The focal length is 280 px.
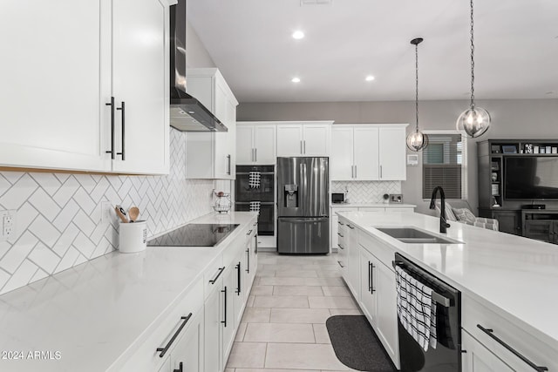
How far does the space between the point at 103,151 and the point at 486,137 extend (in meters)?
6.90

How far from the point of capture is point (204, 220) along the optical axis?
2998 millimetres

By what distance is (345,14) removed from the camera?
293 centimetres

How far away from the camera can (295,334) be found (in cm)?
239

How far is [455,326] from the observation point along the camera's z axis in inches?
45.1

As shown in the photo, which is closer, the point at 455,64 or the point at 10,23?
the point at 10,23

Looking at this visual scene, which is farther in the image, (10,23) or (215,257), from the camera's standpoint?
(215,257)

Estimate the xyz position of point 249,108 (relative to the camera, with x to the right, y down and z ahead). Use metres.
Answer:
(-0.62, -1.64, 5.98)

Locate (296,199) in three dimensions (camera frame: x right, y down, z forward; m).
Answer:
(0.31, 0.24, 5.13)

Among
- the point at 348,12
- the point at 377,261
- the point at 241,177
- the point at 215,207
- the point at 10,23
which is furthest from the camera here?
the point at 241,177

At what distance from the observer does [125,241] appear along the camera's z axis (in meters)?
1.57

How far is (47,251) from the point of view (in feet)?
3.78

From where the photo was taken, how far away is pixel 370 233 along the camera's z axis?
2.28m

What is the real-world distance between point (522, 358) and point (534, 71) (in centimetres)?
538

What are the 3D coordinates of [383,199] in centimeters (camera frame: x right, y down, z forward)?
(213, 27, 580)

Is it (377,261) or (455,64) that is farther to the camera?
(455,64)

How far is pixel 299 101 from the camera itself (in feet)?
19.3

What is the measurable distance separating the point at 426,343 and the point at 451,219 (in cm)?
460

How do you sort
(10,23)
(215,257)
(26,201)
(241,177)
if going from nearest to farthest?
(10,23), (26,201), (215,257), (241,177)

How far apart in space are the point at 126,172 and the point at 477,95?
21.4ft

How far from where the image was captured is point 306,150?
5324 mm

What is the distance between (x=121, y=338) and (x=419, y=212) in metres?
5.99

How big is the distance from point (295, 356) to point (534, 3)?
3.91 meters
